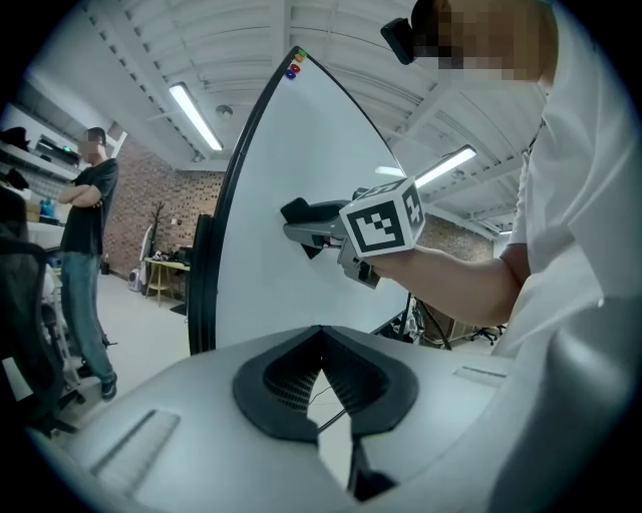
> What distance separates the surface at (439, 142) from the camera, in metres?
Estimated at 1.64 metres.
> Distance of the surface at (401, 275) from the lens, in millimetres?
Maybe 206 millimetres.
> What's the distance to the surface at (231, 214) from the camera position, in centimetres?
It's roughly 22 centimetres from the lens.
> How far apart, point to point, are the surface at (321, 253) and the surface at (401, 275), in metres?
Close to 0.21 metres.
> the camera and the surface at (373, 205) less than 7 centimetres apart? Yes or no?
no
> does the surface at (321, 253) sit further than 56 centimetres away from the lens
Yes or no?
no
